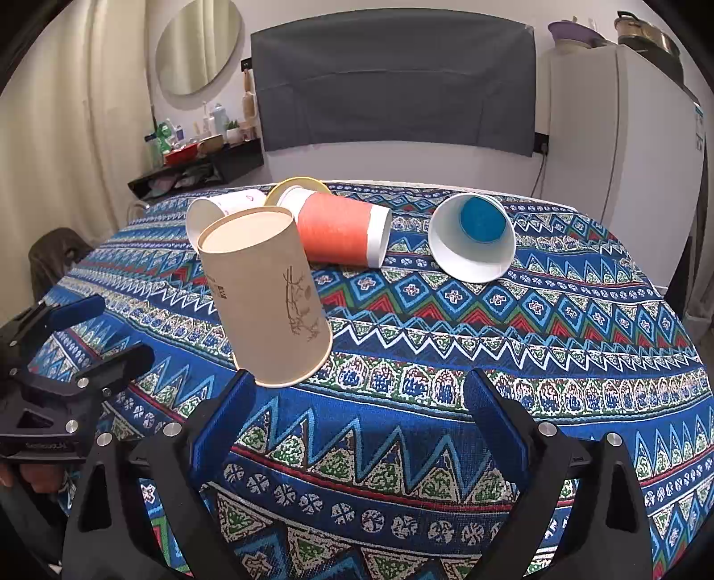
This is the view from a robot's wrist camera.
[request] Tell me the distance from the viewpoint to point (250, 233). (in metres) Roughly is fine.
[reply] 0.12 metres
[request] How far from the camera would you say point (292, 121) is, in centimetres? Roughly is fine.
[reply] 97 centimetres
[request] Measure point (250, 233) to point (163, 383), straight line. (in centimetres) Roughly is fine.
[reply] 13 centimetres
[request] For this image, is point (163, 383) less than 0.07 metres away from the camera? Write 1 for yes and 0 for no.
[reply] 0
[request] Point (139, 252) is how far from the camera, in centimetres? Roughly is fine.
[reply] 33 centimetres
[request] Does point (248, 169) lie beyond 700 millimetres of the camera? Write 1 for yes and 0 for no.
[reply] 1
